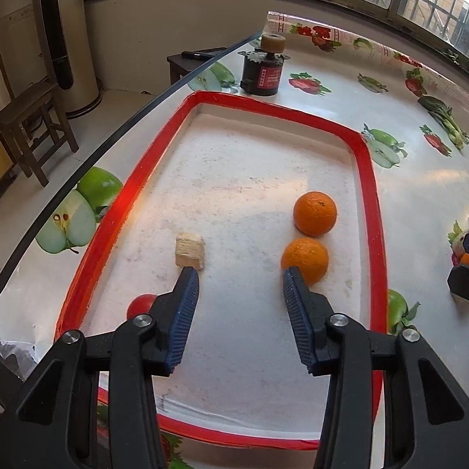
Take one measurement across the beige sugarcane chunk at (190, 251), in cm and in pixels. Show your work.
Actual size ~ 2.0 cm
Edges: (175, 250), (204, 252)
Size in the image = sqrt((204 - 175)**2 + (252 - 250)**2) = 29 px
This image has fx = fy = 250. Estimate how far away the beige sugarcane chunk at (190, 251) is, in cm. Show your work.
Distance from the camera = focal length * actual size / size in the image = 250 * 2.0 / 29 = 17.2 cm
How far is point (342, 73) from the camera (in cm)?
45.1
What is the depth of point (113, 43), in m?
1.353
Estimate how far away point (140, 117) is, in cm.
25.9
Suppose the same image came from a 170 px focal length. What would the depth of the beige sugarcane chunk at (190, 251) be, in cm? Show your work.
Distance from the camera = focal length * actual size / size in the image = 170 * 2.0 / 29 = 11.7 cm
